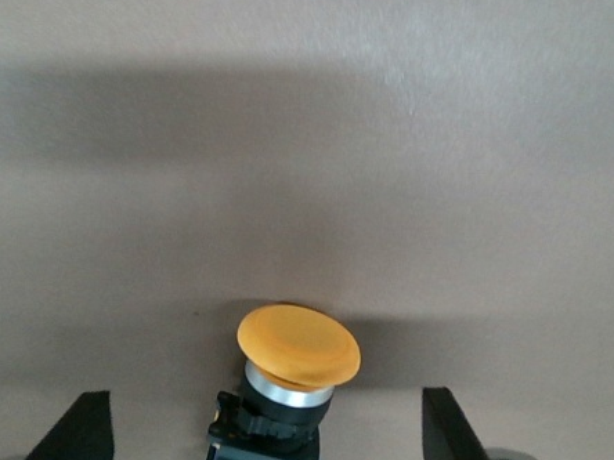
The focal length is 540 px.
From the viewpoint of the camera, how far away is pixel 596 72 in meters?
0.163

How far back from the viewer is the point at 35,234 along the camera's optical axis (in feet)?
0.566

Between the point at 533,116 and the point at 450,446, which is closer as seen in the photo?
the point at 450,446

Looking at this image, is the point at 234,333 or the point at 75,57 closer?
the point at 75,57

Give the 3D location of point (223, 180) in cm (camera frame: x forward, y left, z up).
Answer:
(16.9, 2.7, 1.6)

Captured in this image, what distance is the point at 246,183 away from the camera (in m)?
0.170

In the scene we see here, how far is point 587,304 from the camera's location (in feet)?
0.599

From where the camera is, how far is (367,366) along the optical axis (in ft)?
0.615

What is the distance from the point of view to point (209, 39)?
0.518 feet

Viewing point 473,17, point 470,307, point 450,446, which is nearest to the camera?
point 450,446

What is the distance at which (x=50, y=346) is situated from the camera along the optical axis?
0.183 metres

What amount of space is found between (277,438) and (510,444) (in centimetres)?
8.9

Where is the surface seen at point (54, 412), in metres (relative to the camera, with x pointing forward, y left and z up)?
(0.190, 0.089, -0.064)

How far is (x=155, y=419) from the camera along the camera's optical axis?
0.191 meters

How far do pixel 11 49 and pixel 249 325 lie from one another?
0.111 metres

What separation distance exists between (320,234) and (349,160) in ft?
0.084

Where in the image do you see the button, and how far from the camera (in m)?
[288, 386], 0.160 m

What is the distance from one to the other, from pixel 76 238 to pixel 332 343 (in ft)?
0.292
